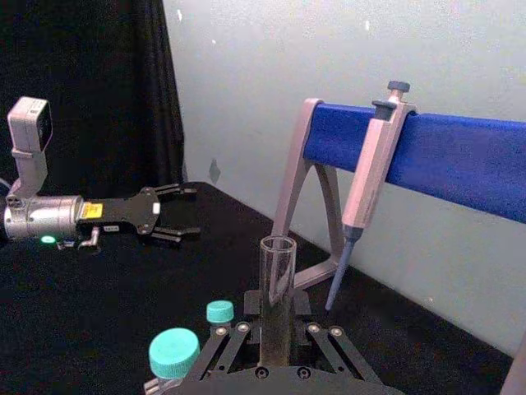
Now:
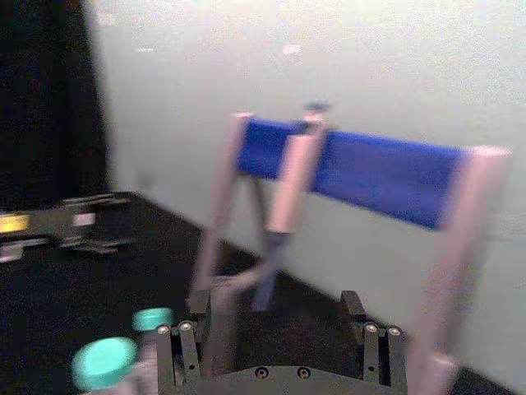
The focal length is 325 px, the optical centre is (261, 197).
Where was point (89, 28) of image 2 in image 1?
[164, 25]
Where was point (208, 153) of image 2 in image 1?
[275, 142]
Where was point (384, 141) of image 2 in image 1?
[479, 122]
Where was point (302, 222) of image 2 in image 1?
[374, 215]
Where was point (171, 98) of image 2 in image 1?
[239, 88]
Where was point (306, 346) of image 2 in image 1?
[377, 351]
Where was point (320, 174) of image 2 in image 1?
[397, 163]
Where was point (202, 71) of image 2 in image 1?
[270, 57]
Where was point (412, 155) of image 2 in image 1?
[520, 138]
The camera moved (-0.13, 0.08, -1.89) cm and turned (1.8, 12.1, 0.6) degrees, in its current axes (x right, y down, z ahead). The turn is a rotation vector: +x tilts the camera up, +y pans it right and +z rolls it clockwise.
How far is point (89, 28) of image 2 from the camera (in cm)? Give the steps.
In image 1: (164, 25)
Lens distortion: small
Without the rotation = (164, 25) rotated by (-1.8, -12.1, -0.6) degrees = (83, 24)
Parallax in x = 83 - 89 = -6 px, too small to triangulate
Depth ~ 87.4 cm
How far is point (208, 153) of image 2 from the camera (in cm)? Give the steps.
In image 1: (275, 142)
Lens distortion: small
Without the rotation = (275, 142) rotated by (-1.8, -12.1, -0.6) degrees = (205, 152)
Parallax in x = 205 - 208 = -3 px, too small to triangulate
Depth ~ 66.1 cm
